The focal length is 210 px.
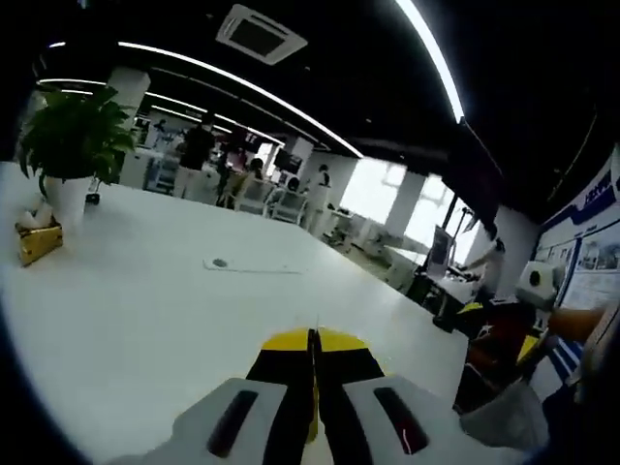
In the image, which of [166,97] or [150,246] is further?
[166,97]

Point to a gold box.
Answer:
(37,242)

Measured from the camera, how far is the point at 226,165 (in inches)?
119.21

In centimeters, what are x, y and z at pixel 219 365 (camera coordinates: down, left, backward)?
(17.9, 12.7, -21.1)

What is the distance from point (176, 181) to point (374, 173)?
4.886m

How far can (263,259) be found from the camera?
62.3 centimetres

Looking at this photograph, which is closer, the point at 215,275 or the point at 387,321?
the point at 215,275

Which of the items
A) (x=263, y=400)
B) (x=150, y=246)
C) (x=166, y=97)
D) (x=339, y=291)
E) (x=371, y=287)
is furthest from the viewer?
(x=166, y=97)

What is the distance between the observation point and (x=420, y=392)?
0.143 ft

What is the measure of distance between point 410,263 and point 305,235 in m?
1.428

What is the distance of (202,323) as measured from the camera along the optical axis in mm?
271

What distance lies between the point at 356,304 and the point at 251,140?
3.329 m

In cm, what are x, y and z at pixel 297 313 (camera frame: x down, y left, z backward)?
(17.5, 3.5, -42.1)

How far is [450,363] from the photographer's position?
0.372m

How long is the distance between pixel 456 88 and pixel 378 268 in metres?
3.585

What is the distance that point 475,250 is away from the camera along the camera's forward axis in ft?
11.266

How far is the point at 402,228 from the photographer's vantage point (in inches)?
186.29

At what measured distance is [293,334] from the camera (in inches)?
3.82
